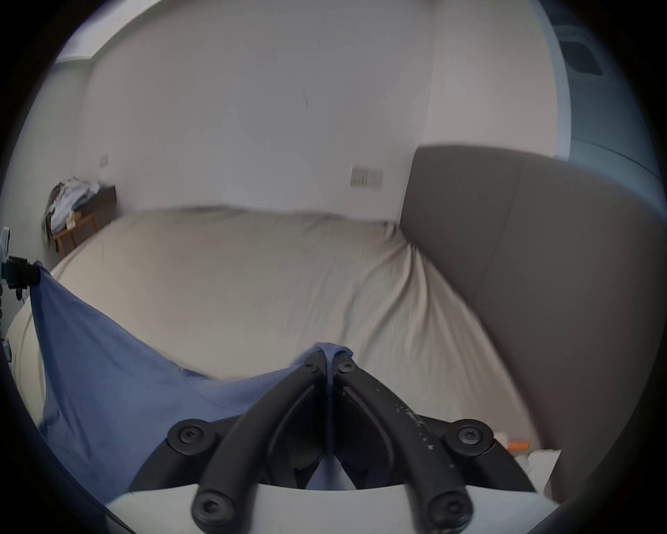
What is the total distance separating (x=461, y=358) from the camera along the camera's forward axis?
40.8cm

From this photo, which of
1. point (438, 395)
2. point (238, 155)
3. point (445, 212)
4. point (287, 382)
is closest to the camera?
point (287, 382)

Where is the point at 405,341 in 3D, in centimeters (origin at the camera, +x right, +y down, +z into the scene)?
(18.1, 18.8, 45.6)

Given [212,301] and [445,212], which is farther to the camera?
[445,212]

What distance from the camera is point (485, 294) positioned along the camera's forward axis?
468mm

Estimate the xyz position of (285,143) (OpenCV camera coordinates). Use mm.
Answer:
(-271, -686, 933)

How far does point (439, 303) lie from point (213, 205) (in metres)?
1.331

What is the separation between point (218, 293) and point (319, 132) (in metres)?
0.942

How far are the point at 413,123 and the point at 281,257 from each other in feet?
3.435

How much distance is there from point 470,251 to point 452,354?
341 mm

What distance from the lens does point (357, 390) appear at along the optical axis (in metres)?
0.070

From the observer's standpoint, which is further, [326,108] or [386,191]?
[386,191]

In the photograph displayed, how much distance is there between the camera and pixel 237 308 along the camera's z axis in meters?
0.476

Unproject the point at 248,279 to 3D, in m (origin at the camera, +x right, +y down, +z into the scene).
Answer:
(-0.271, 0.038, 0.587)

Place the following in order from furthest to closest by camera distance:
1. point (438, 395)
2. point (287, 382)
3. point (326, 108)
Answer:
point (326, 108), point (438, 395), point (287, 382)

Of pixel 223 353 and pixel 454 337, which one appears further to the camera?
pixel 454 337

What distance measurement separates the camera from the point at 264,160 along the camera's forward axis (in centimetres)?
97.1

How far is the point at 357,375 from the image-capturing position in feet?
0.265

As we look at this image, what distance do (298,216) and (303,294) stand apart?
0.710 metres

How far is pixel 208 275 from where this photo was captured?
56.6 cm

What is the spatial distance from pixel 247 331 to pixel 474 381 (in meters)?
0.563

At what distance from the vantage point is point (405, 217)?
3.637ft

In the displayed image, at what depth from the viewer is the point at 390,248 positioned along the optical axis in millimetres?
963
